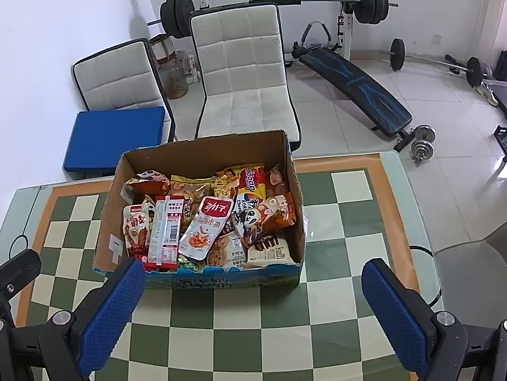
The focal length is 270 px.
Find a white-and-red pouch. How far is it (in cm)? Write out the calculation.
Location: (206, 228)
Endpoints: (188, 257), (221, 198)
Size in the image = √((221 - 188)² + (257 - 198)²) = 68 px
Real size ≈ 11.7 cm
Depth = focal length × real size / size in the image = 270 × 11.7 / 68 = 46.5 cm
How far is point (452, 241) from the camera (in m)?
1.033
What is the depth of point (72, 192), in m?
0.594
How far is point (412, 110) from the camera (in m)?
1.594
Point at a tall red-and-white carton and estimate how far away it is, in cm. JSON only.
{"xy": [163, 232], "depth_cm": 43.2}
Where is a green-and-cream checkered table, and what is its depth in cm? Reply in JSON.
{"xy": [254, 324], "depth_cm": 38.1}
